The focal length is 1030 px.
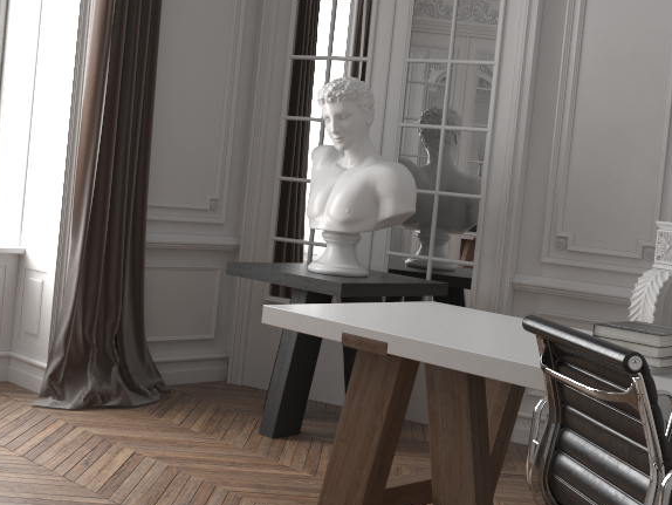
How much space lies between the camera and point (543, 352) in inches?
87.6

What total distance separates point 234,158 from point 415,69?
3.83 ft

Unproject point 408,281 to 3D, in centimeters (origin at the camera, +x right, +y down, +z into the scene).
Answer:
(33, 13, 481)

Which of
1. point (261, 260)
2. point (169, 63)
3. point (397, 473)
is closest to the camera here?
point (397, 473)

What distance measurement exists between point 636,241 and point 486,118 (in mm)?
933

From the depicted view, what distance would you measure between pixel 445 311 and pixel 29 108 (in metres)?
2.63

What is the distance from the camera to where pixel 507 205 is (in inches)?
199

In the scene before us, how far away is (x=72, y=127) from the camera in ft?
16.4

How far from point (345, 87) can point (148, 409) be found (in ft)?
5.93

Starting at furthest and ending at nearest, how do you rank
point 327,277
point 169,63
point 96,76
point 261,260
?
1. point 261,260
2. point 169,63
3. point 96,76
4. point 327,277

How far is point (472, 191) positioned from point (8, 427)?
8.02ft

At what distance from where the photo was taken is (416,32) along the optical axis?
5.29 m

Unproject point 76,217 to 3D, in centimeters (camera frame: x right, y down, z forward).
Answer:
(-125, -17, 496)

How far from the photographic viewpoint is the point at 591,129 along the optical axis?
494 centimetres

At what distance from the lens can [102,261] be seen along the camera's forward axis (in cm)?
502

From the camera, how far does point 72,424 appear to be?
14.9 ft

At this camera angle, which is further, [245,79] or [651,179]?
[245,79]

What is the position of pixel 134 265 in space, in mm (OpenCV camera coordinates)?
(-1026, 65, 5236)

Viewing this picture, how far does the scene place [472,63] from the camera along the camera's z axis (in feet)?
16.9

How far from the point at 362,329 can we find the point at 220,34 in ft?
9.82

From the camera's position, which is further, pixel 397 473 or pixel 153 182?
pixel 153 182

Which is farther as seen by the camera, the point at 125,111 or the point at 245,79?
the point at 245,79

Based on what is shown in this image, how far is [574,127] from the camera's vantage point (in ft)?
16.3
